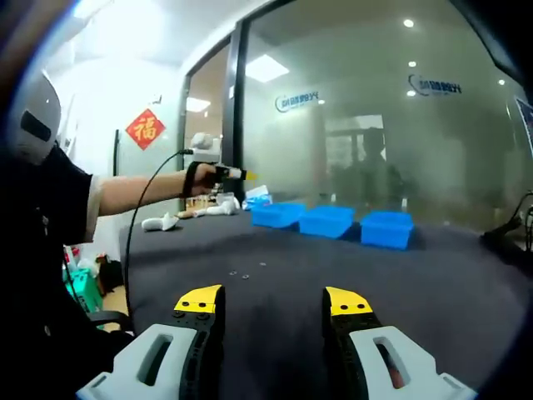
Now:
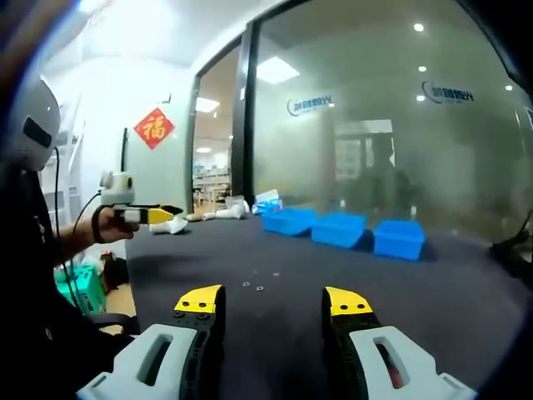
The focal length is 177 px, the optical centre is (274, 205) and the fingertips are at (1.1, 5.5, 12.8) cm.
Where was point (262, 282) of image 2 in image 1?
[252, 273]
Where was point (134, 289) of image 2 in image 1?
[128, 288]
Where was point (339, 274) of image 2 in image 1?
[329, 266]
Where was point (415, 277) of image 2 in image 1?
[406, 267]
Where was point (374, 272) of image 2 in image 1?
[363, 262]
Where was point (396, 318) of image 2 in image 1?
[392, 312]
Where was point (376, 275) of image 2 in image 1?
[364, 264]
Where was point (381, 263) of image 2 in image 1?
[370, 253]
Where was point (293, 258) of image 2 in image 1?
[281, 250]
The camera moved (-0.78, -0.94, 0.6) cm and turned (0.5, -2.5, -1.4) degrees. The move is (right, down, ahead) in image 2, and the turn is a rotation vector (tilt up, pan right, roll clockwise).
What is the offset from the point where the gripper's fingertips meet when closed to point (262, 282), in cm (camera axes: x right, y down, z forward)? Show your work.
Same point in image 1: (252, 273)
Lens distortion: small
Without the rotation = (252, 273) rotated by (-0.5, 2.5, 1.4) degrees = (258, 274)
Parallax in y = 274 - 282 = -8 px, too small to triangulate
Estimated depth ≈ 25.8 cm
Right of the camera ≈ -1.9 cm
Down from the camera ≈ 12.0 cm
From the fingertips = (right, down, depth) - fingertips = (-1.9, 12.0, 25.8) - (1.1, 5.5, 12.8) = (-3.0, 6.5, 13.0) cm
Would closing now pinch that exact spot? no
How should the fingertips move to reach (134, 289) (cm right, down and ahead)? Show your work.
Same point in image 1: (128, 288)
Lens distortion: too large to triangulate
Estimated depth ≈ 18.8 cm
Right of the camera ≈ -22.1 cm
Down from the camera ≈ 13.2 cm
From the fingertips = (right, down, depth) - fingertips = (-22.1, 13.2, 18.8) - (1.1, 5.5, 12.8) = (-23.2, 7.7, 6.0) cm
Would closing now pinch that exact spot? no
